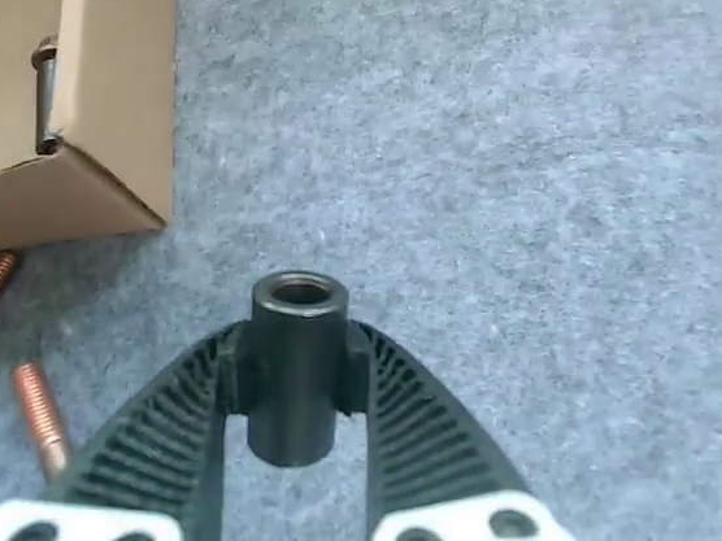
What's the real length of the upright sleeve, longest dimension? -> 3.9 cm.
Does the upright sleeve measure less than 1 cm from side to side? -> No.
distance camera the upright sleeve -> 11.4 cm.
